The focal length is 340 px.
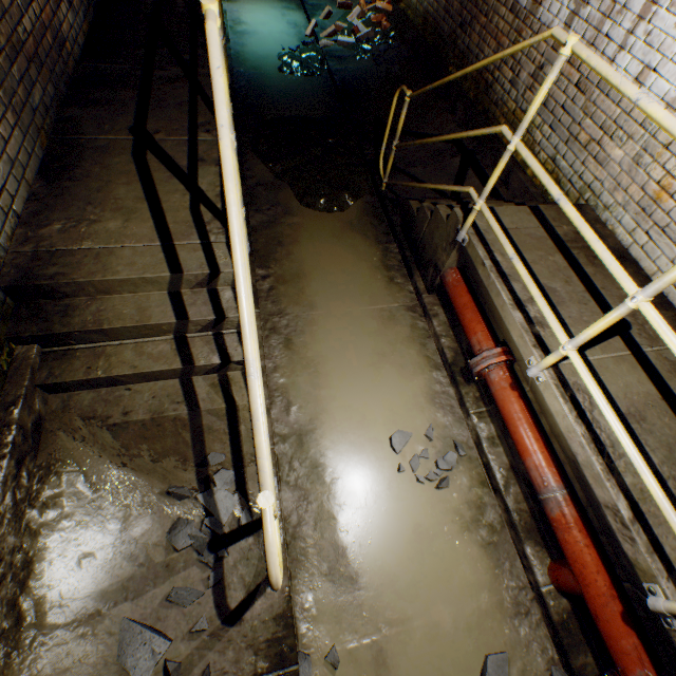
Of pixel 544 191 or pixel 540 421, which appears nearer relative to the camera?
pixel 540 421

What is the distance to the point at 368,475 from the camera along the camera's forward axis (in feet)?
8.66

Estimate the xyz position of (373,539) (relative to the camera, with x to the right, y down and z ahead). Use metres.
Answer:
(0.25, 1.44, 2.42)

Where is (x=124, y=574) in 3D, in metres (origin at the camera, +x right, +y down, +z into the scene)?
(-1.22, 1.35, 1.93)

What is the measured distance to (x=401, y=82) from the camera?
5516mm

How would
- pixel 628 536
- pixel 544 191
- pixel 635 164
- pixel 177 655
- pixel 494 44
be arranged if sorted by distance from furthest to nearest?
pixel 494 44
pixel 544 191
pixel 635 164
pixel 177 655
pixel 628 536

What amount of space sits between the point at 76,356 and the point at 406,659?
9.26 feet

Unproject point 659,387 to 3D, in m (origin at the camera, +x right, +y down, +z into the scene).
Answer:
(2.10, 0.32, 2.21)

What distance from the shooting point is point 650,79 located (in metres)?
2.59

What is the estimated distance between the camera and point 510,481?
2.63 metres

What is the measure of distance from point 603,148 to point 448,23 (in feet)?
11.7

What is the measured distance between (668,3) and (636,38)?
0.75 feet

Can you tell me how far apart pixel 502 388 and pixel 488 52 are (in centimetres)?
430

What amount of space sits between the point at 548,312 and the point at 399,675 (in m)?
2.40

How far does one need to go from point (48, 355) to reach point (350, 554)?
2386 millimetres

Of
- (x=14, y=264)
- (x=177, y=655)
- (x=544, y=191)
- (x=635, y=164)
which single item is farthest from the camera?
(x=544, y=191)

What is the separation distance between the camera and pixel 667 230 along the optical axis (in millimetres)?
2604

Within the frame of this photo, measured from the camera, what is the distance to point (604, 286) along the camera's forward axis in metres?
2.63

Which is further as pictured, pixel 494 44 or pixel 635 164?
pixel 494 44

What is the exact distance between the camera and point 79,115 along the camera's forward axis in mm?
2896

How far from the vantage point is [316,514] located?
8.06 ft

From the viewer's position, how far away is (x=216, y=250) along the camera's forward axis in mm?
2318

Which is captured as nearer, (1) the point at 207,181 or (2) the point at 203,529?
(2) the point at 203,529
